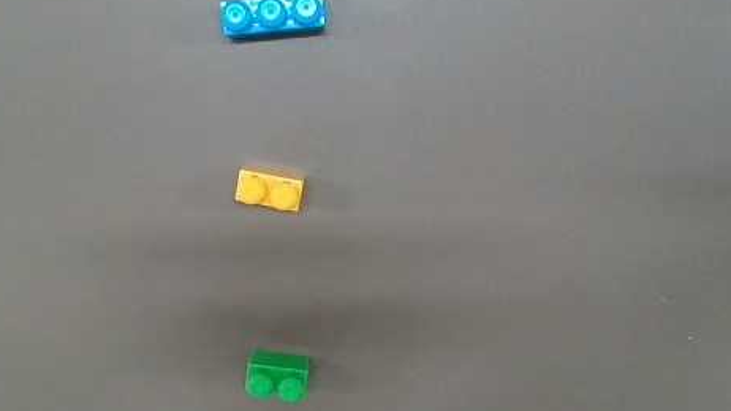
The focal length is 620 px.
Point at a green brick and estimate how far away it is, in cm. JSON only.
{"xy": [279, 372], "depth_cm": 62.9}
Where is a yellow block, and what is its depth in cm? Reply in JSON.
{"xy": [272, 188], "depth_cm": 59.2}
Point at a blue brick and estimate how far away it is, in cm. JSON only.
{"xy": [274, 13], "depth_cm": 55.2}
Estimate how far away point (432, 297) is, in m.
0.653
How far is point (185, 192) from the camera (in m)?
0.631
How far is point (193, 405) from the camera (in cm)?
68.3
